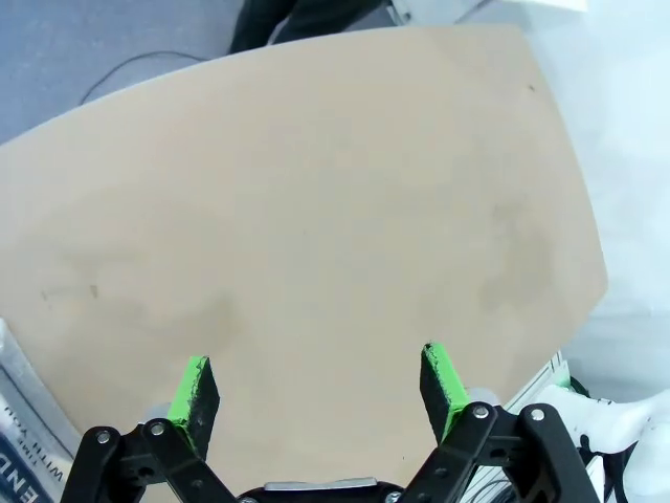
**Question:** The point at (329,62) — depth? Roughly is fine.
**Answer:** roughly 43cm

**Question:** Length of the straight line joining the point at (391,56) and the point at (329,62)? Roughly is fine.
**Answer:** roughly 10cm

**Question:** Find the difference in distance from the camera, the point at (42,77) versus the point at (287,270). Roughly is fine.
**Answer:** roughly 57cm

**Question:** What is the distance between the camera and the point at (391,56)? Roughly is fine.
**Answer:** roughly 46cm

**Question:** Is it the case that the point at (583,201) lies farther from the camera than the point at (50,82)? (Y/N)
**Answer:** N

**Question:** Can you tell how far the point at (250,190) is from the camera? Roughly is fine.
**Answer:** roughly 38cm

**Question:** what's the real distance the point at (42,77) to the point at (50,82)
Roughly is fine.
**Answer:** roughly 5cm

